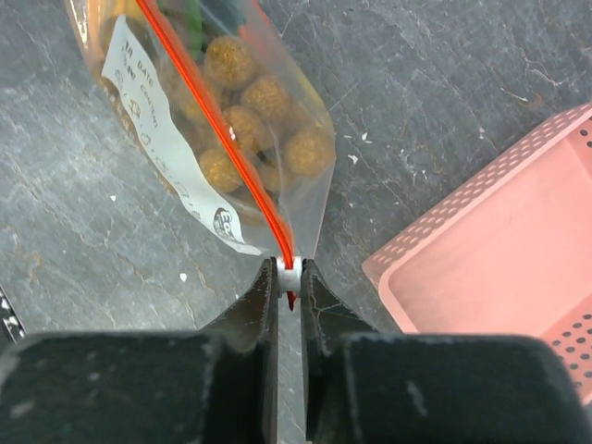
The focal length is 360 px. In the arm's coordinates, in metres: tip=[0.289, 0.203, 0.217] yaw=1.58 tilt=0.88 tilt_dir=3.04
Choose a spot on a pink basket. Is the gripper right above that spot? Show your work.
Pink basket: pixel (496, 261)
Spot straight below the gripper: (264, 237)
Error right in the image ~ 0.248 m
Error up in the image ~ -0.027 m
Image right, in the arm's axes = (cos(yaw), sin(yaw)) = (cos(1.58), sin(1.58)) = (-0.009, 1.000)
Image up, in the arm's axes = (-sin(yaw), cos(yaw)) = (-1.000, -0.009)
Move = error right * image right + error up * image up = 0.248 * (-0.009, 1.000) + (-0.027) * (-1.000, -0.009) = (0.025, 0.248) m
Target = tip + move = (0.289, 0.203) + (0.025, 0.248) = (0.314, 0.451) m
Length of the move = sqrt(0.025**2 + 0.248**2) = 0.249 m
Lined up (within 0.02 m)? 0.249 >= 0.02, so no
